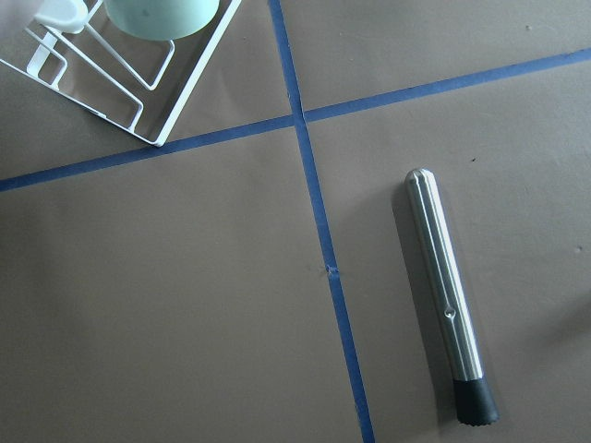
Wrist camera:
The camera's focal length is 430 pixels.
### Check whether the distance from the camera to the spot at pixel x=384, y=227 is below 50 cm. Answer yes or no.
Yes.

### What is the distance between the camera and the spot at pixel x=63, y=152 in cm? Digits only.
37.4

### Under 90 cm from the camera, the spot at pixel x=355, y=306? Answer yes or no.
Yes.

### What's the range from the camera to the spot at pixel x=94, y=197 in cm? Digits only.
37.3

### What's the z-distance of the spot at pixel x=417, y=385 from the camera in cm? Digits only.
36.0

### From where this photo was taken, how far away is the spot at pixel x=281, y=224 in cm? Digits only.
36.7

